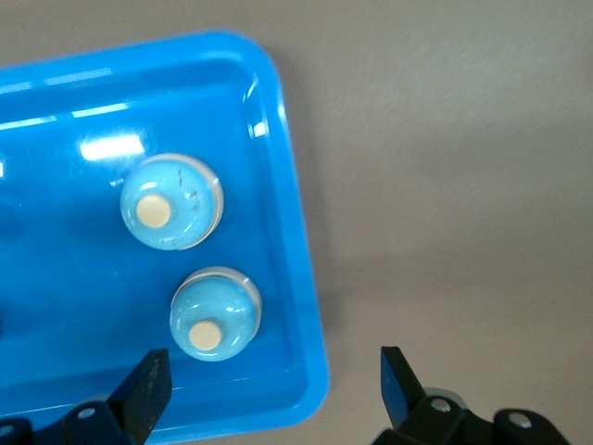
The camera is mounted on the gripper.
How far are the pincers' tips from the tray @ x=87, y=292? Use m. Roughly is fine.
~0.18 m
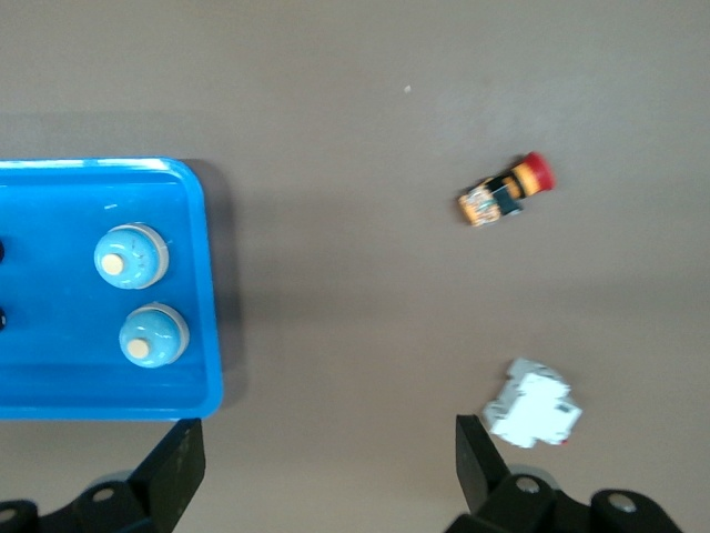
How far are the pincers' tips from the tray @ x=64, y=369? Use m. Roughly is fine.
~0.44 m
